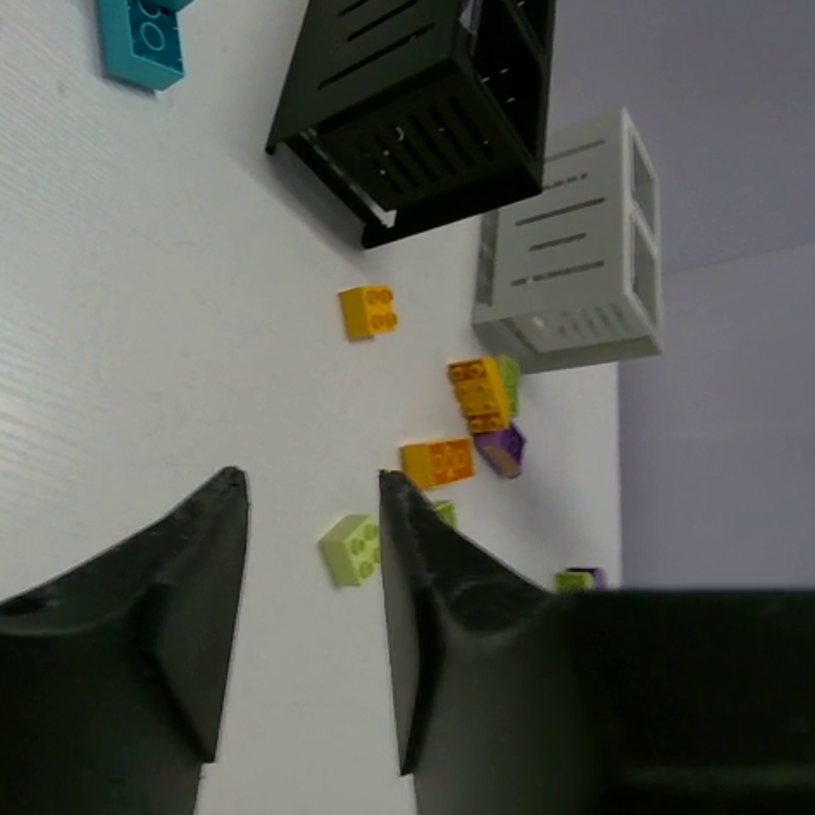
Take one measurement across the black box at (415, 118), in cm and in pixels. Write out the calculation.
True size ≈ 16.2 cm
Opposite edges: (276, 118), (545, 118)
Apparent size = 545 − 276 = 269 px
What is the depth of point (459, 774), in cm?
6.7
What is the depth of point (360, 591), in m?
0.43
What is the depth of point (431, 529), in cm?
10.5
